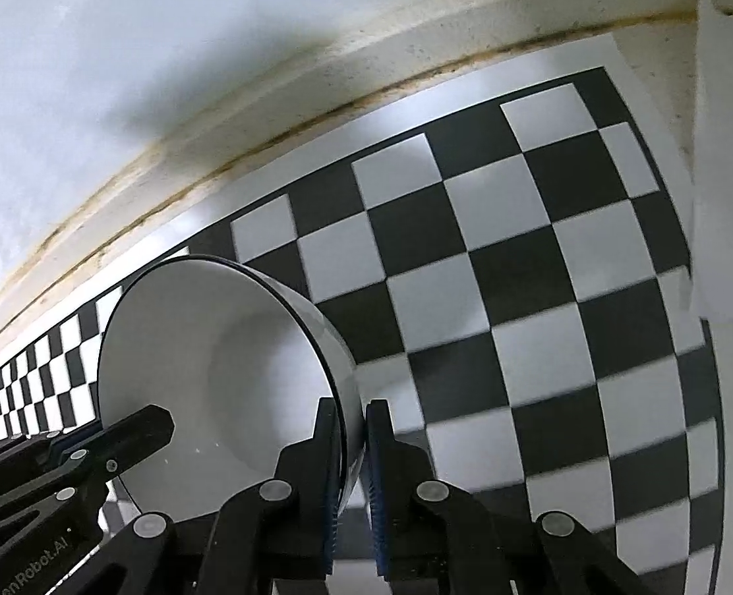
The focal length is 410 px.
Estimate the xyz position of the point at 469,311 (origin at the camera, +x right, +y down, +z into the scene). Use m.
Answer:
(0.049, 0.007, 0.190)

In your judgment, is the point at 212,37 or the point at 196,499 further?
the point at 212,37

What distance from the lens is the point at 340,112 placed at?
22.2 cm

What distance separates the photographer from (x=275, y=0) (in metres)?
0.160

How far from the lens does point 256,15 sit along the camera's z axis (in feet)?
0.548

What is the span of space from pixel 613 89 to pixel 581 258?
9.5 cm

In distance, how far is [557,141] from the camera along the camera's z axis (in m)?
0.175

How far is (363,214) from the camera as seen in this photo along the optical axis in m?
0.212

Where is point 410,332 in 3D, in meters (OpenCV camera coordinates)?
(0.022, 0.017, 0.201)

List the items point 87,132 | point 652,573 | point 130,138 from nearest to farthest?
point 652,573 → point 87,132 → point 130,138

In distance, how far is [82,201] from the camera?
26.8 centimetres

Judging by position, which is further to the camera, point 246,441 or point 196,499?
point 246,441

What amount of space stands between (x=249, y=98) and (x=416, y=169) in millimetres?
113

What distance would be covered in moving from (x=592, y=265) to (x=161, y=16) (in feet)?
0.785

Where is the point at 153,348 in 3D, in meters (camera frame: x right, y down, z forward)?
(-0.090, 0.021, 0.154)

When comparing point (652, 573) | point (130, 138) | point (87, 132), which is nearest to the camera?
point (652, 573)

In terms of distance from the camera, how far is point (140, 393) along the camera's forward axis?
0.507 ft

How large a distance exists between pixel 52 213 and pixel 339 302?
0.891 feet

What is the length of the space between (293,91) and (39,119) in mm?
161

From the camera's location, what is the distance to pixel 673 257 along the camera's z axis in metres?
0.153

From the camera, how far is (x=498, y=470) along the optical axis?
0.180m

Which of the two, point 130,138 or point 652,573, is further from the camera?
point 130,138

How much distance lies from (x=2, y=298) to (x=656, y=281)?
0.620 m
